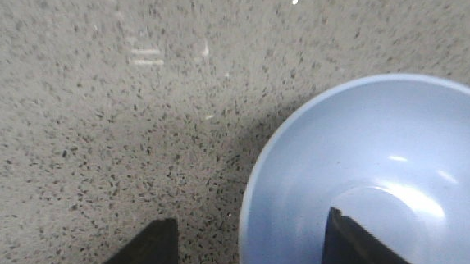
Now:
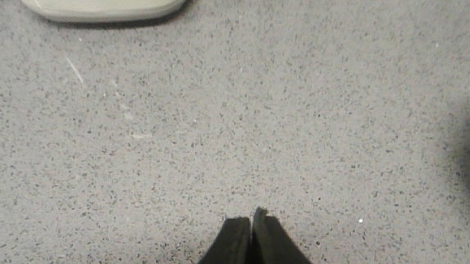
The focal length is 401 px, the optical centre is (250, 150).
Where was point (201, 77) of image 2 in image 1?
[237, 5]
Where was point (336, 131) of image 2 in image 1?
hidden
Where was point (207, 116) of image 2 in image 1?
[245, 68]
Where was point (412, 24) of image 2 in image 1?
out of view
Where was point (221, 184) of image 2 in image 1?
hidden
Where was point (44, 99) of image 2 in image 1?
[13, 30]
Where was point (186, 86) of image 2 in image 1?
[216, 19]
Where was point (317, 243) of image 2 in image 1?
out of view
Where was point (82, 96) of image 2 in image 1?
[67, 27]
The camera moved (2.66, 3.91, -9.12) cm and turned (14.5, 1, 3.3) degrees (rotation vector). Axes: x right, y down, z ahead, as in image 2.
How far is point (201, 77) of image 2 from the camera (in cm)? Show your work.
Match in image 1: (237, 5)
Lens distortion: small
Without the rotation = (237, 5) rotated by (-14.5, -1, -3.3) degrees = (226, 113)
Parallax in y = 113 − 77 = 36 px
Pixels from centre = 113 − 150 = -37 px
Depth = (focal length × move down − pixels from centre × move ahead) / parallax = (401 × 3.91 − (-37) × (-9.12)) / 36 = (1567.91 − 337.44) / 36 = 1230.47 / 36 = 34.2 cm
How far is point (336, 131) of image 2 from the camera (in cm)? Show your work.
Match in image 1: hidden, so can't triangulate
Estimated depth ≈ 31.6 cm
